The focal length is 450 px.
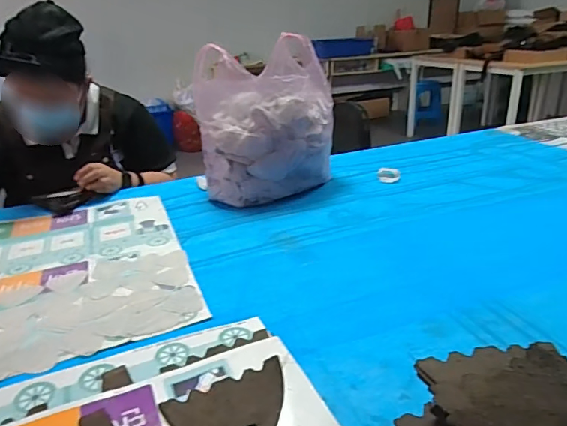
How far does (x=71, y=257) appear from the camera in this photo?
785mm

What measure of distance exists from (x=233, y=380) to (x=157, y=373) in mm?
91

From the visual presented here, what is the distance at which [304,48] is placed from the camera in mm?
1013

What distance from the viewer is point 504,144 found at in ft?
4.193

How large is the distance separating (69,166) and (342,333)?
91.7 centimetres

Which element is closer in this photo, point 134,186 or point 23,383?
point 23,383

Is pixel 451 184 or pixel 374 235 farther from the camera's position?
pixel 451 184

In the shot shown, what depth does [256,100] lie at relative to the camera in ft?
3.241

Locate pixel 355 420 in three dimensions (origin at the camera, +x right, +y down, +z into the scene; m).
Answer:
(0.072, 0.206, 0.447)

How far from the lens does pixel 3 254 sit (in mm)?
803

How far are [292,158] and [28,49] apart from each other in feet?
1.883

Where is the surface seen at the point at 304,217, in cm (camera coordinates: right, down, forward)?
(4.2, 1.0, 89.2)

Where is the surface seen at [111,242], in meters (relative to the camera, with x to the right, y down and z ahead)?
(-0.319, 0.055, 0.837)

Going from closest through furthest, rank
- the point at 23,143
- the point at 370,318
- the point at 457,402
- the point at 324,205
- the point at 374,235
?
the point at 457,402 → the point at 370,318 → the point at 374,235 → the point at 324,205 → the point at 23,143

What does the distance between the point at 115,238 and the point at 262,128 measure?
0.356 metres

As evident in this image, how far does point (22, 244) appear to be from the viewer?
83.5 centimetres

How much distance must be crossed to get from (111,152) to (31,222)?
1.033 ft

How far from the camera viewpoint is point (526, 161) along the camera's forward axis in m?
1.127

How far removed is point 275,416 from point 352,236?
0.407 m

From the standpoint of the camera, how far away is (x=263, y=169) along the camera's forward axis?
36.75 inches

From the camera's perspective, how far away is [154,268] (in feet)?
2.416

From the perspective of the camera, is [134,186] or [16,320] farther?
[134,186]

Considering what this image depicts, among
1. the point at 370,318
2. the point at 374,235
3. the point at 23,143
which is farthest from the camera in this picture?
the point at 23,143
